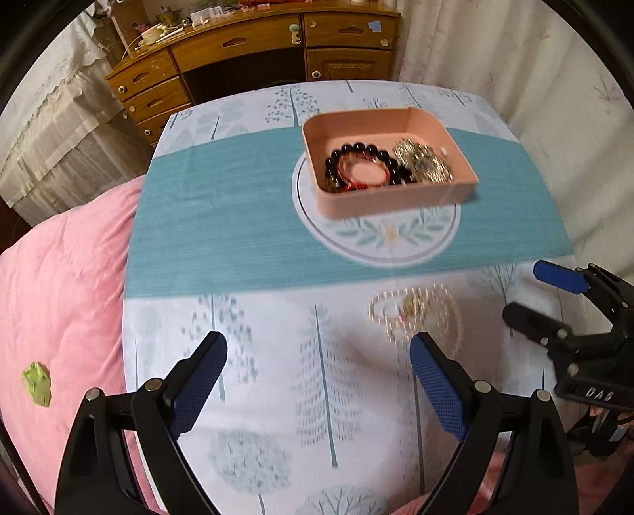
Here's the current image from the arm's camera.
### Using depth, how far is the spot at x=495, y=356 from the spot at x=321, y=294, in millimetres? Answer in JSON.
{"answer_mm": 201}

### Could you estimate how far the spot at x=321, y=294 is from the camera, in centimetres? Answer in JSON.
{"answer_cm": 22.7}

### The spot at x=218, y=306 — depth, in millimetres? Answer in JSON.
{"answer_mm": 227}

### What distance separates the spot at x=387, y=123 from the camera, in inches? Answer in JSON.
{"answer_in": 10.6}

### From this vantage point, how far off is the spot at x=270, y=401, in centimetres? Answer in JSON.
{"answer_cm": 19.8}

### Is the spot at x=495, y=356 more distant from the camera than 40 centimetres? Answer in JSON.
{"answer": false}

